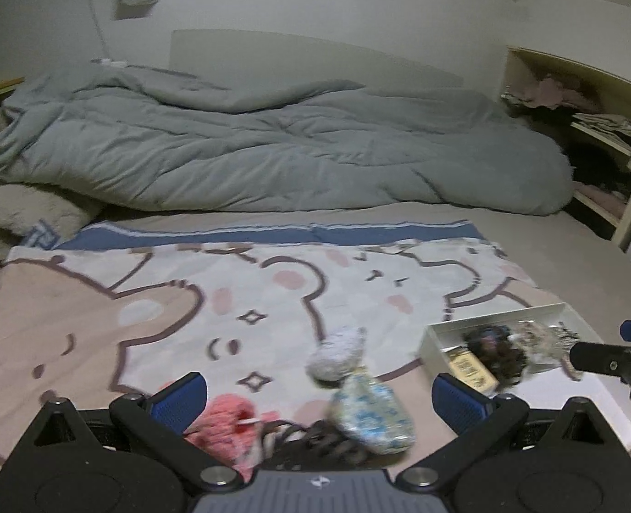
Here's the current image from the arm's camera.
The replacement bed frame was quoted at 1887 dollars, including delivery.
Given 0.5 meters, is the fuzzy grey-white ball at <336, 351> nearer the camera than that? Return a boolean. True
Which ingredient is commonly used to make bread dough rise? Yeast
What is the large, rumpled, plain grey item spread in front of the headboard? A duvet or comforter
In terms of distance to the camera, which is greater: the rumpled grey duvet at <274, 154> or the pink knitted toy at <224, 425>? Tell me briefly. The rumpled grey duvet, by depth.
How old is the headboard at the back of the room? The photo does not show how old the headboard is.
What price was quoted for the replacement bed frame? 1887 dollars
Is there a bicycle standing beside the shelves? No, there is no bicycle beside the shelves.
